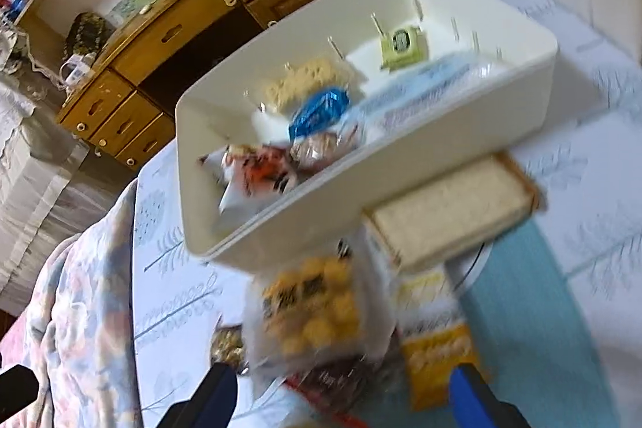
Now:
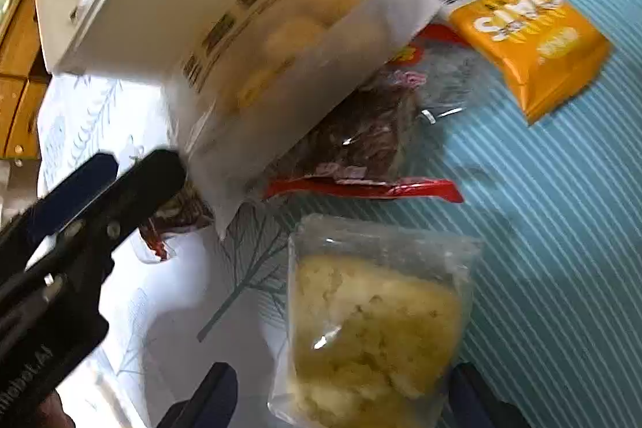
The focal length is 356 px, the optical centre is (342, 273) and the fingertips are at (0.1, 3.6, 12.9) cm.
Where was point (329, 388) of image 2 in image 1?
out of view
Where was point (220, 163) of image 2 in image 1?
[263, 370]
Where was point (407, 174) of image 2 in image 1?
[349, 411]
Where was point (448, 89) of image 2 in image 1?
[385, 378]
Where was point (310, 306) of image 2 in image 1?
out of view
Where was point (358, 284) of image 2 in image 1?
out of view
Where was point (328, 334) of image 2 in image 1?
out of view
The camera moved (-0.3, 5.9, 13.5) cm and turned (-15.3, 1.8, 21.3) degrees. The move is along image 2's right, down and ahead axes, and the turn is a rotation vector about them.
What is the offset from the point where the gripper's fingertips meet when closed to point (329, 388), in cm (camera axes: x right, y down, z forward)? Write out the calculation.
Same point in image 1: out of view, so can't triangulate
Estimated depth ≈ 12.5 cm
Right of the camera ≈ -0.5 cm
Down from the camera ≈ 4.2 cm
Offset = (right, down, depth) - fingertips = (-0.5, 4.2, 12.5) - (0.1, 3.6, 12.9) = (-0.6, 0.6, -0.4) cm
Between the fingers? yes
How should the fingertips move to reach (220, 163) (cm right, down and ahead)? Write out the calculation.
Same point in image 1: (263, 370)
Lens distortion: too large to triangulate
Estimated depth ≈ 11.7 cm
Right of the camera ≈ -4.4 cm
Down from the camera ≈ -3.9 cm
Offset = (right, down, depth) - fingertips = (-4.4, -3.9, 11.7) - (0.1, 3.6, 12.9) = (-4.5, -7.5, -1.2) cm
Between the fingers? no
